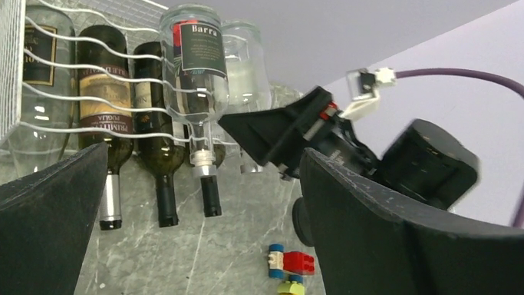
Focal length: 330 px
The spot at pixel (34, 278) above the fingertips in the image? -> no
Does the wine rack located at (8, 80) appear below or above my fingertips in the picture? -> above
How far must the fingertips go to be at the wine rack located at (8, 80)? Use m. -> around 0.288 m
